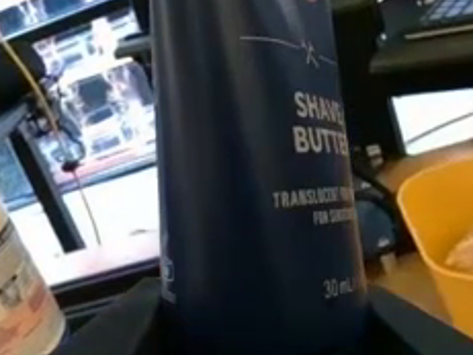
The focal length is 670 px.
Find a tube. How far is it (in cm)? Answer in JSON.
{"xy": [254, 126], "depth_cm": 8.6}
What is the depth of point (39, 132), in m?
2.379
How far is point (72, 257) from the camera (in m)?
0.726
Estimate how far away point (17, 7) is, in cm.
321.0
